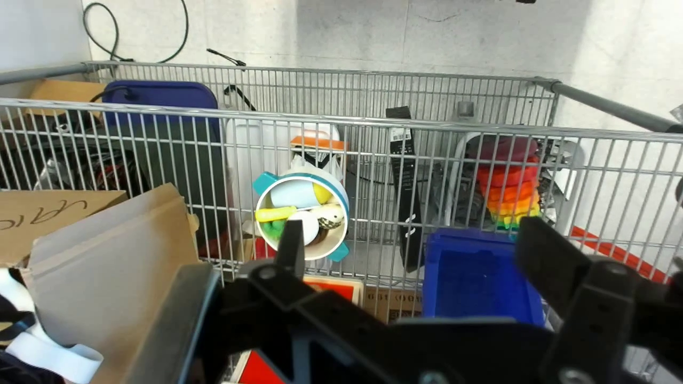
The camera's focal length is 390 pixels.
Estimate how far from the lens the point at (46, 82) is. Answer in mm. 1050 millimetres, roughly.
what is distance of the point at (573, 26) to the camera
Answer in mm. Close to 1060 millimetres.
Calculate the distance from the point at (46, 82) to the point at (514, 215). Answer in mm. Estimated: 1248 millimetres.
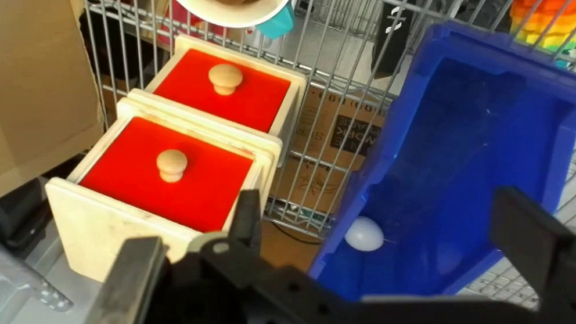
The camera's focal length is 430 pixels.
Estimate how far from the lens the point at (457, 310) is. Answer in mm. 92 millimetres, roughly.
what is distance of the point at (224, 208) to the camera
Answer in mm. Close to 345 millimetres.
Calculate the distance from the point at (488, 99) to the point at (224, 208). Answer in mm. Estimated: 266 millimetres.
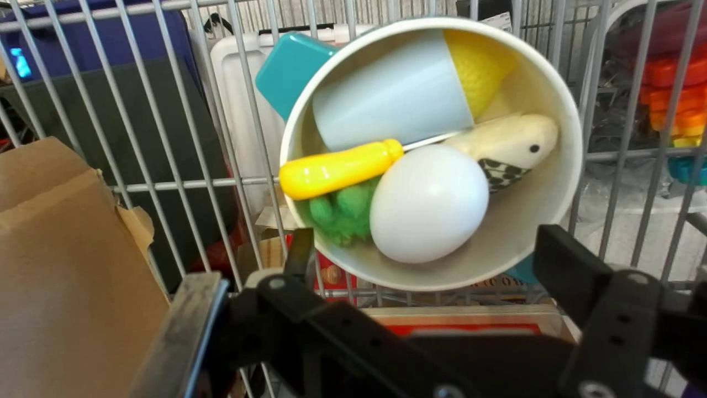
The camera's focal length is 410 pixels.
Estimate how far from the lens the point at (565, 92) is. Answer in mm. 149 millimetres, roughly.
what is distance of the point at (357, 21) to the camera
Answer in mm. Close to 830 millimetres.
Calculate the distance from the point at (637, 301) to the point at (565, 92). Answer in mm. Estimated: 80 millimetres.
